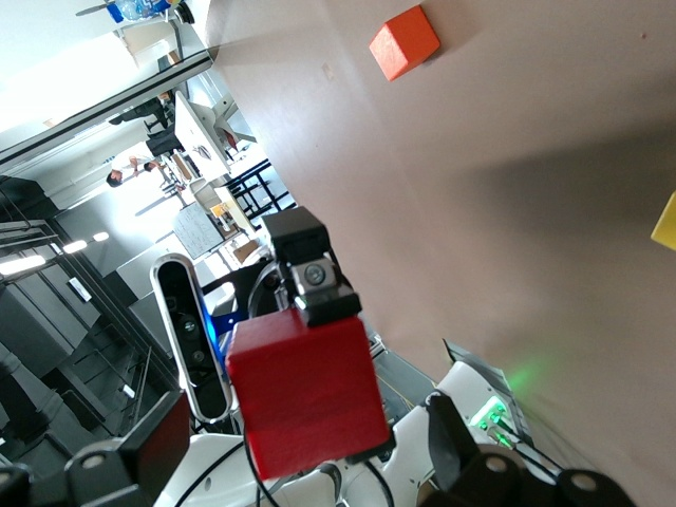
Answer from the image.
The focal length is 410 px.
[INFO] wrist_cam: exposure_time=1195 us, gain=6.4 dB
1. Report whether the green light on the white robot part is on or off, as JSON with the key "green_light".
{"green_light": "on"}
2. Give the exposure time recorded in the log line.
1195 us
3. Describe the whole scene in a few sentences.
A brown surface fills the right side of the view, with an orange-red block near the top and part of a yellow object at the right edge. In the lower middle are robot parts, including a camera module, a large red block-shaped object, black cables and a glowing green light. On the left, a bright room with desks, a person and ceiling lights appears turned on its side.
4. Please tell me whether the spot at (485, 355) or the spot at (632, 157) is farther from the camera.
the spot at (485, 355)
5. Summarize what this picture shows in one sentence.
A robot's wrist camera looks across a brown surface with colored blocks toward other robot hardware, with a sideways view of an office-like room behind.
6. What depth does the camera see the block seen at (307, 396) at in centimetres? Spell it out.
fourteen centimetres
